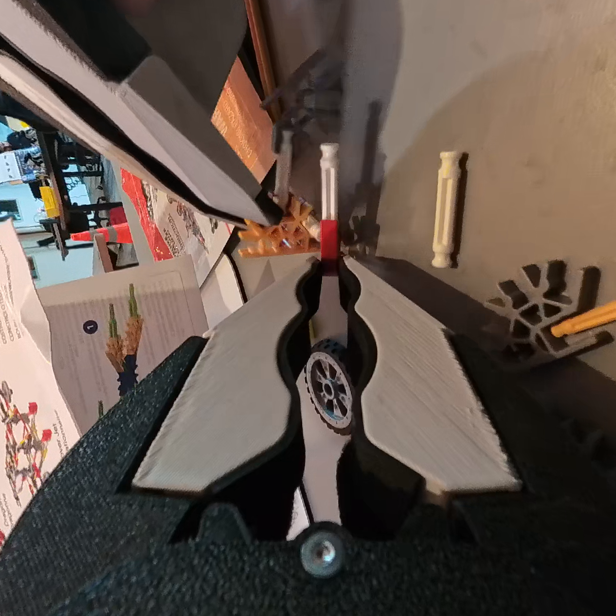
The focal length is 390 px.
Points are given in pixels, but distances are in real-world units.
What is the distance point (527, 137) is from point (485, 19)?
0.032m

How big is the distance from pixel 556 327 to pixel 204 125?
113 millimetres

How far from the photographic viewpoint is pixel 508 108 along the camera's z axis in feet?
0.308

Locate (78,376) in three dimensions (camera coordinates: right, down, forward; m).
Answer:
(-0.112, 0.034, 0.201)

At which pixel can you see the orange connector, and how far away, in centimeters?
(277,238), 15.6 centimeters

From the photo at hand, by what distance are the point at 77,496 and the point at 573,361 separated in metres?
0.108

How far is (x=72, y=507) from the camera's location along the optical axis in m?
0.063

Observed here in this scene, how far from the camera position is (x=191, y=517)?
0.202 feet

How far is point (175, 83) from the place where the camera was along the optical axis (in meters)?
0.112

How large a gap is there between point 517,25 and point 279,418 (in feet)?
0.340

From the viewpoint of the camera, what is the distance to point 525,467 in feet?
0.210

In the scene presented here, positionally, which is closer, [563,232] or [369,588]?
[369,588]

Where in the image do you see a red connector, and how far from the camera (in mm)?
(330, 243), 139 mm

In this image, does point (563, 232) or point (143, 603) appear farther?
point (563, 232)

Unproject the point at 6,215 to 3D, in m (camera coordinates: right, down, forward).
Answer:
(-3.692, -1.140, 5.082)

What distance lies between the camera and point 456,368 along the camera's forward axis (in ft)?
0.277

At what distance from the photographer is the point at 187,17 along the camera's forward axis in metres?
0.120

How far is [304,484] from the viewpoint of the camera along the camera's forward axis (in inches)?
10.09

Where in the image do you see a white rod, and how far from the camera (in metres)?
(329, 180), 0.132 metres
